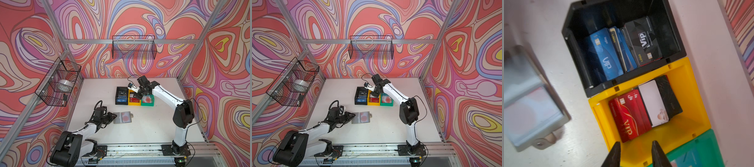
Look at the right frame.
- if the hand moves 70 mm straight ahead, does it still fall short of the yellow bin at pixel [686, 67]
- yes
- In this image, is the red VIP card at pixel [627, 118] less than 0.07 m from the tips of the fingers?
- no
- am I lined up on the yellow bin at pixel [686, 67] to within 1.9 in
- no
